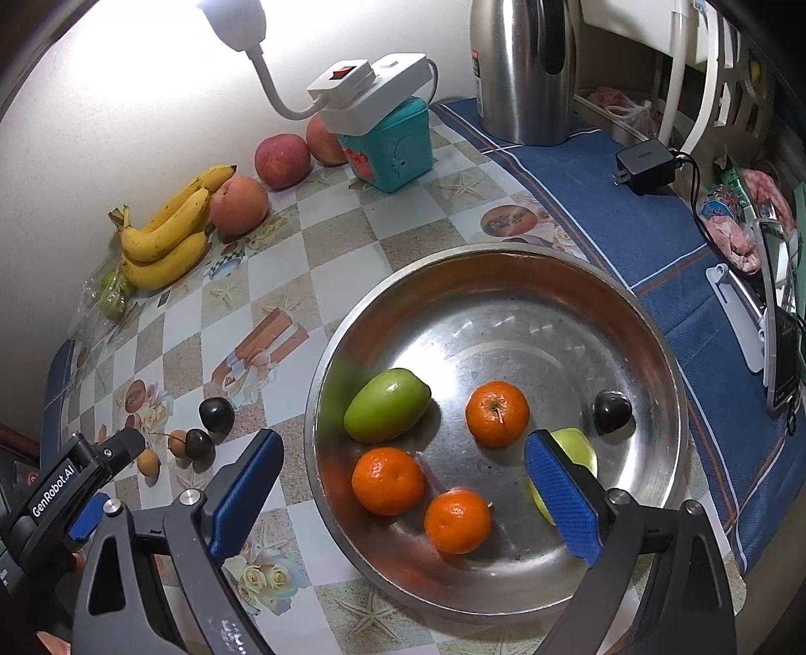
1. If you stretched a string from the pale green apple seen at (x=580, y=448) straight to the metal bowl seen at (x=650, y=328), how long would it be? Round it.
It's about 9cm.
2. Let's figure out how wide the large green fruit is. Round it.
Probably around 4cm.
3. Where along the depth axis is the metal bowl, counting from the camera? Round it.
Estimated at 15cm.
4. Out of the large green fruit and the pale green apple, which one is the farther away?
That's the large green fruit.
